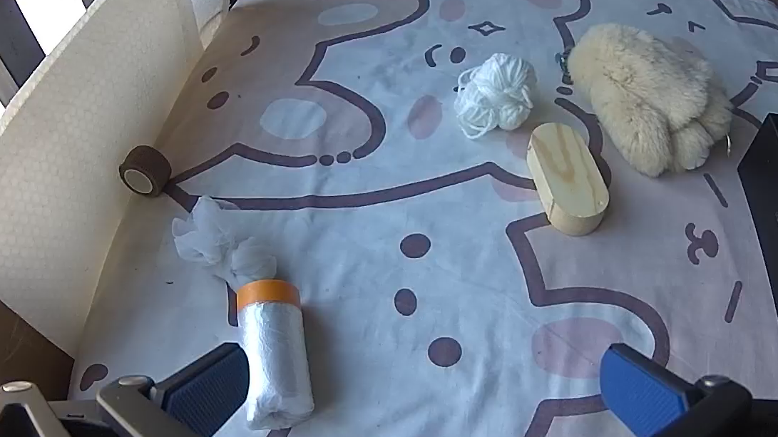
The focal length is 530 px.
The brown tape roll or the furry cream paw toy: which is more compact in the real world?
the brown tape roll
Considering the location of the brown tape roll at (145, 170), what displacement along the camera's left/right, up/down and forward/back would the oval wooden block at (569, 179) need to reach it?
left 0.349 m, up 0.013 m, forward 0.031 m
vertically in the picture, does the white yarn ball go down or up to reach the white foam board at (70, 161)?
down
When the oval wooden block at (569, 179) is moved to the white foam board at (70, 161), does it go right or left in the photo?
left
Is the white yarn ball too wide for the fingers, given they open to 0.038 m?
yes
